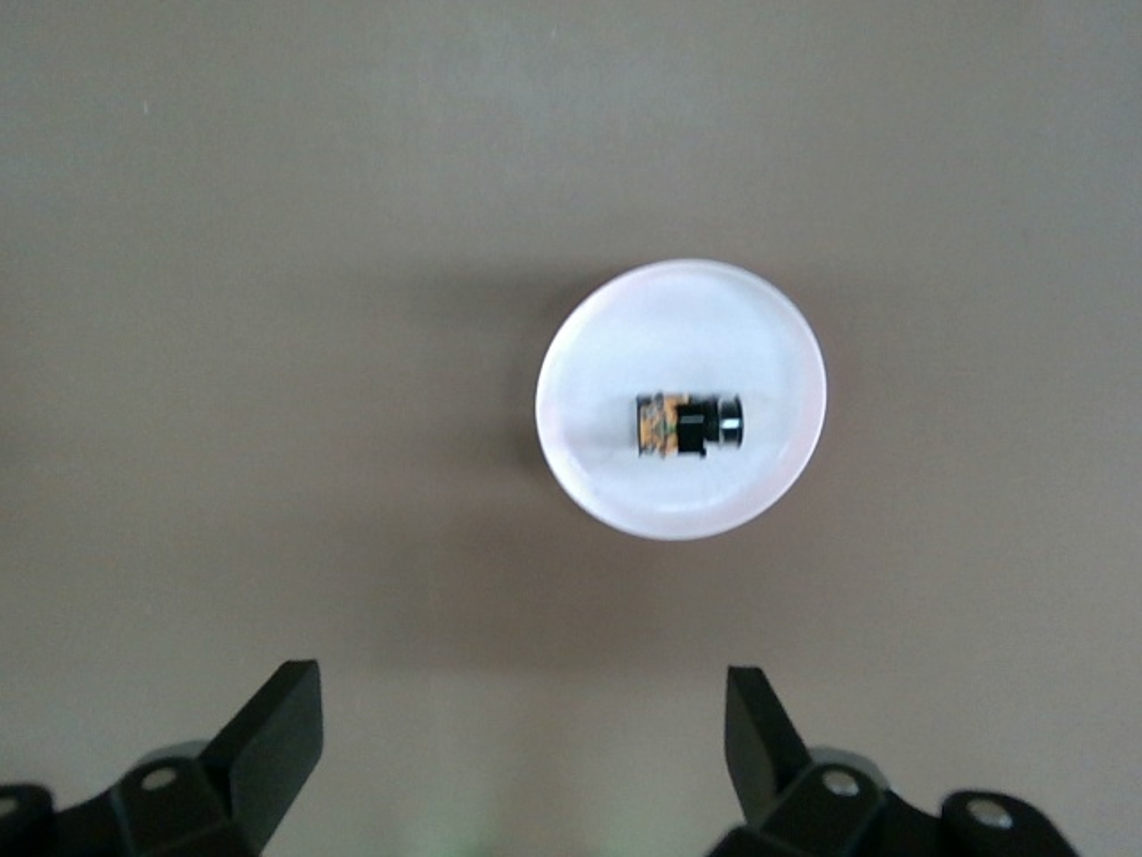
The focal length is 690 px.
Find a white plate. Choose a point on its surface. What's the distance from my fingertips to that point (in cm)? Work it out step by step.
Where the fingertips would meet: at (530, 683), depth: about 16.4 cm
White plate: at (684, 325), depth: about 44.0 cm
Forward = object depth - fingertip depth = 44.0 - 16.4 = 27.6 cm
Right of the fingertips: about 8.0 cm
Down from the fingertips: about -12.7 cm
Total distance = sqrt(forward^2 + right^2 + down^2) = sqrt(27.6^2 + 8.0^2 + (-12.7)^2) = 31.4 cm
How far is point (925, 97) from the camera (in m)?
0.398
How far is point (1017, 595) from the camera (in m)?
0.506
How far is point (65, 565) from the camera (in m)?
0.501
